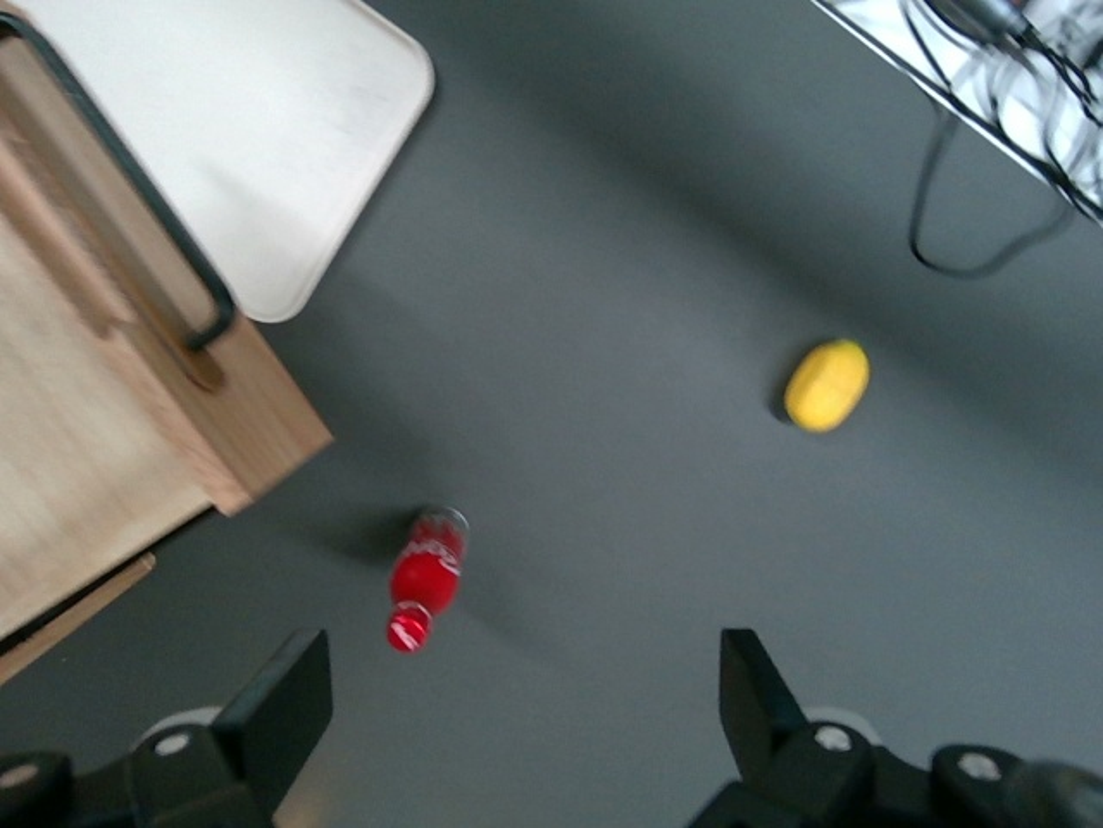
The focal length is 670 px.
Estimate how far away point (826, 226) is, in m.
0.594
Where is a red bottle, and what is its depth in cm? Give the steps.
Location: (426, 568)
Opposite edges: (392, 572), (457, 587)
Apparent size = √((457 - 392)² + (587 - 572)²) = 67 px
Physical size ≈ 5.2 cm
Distance from the camera = focal length × physical size / apparent size = 670 × 5.2 / 67 = 52.0 cm
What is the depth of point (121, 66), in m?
0.529
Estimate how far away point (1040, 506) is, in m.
0.669
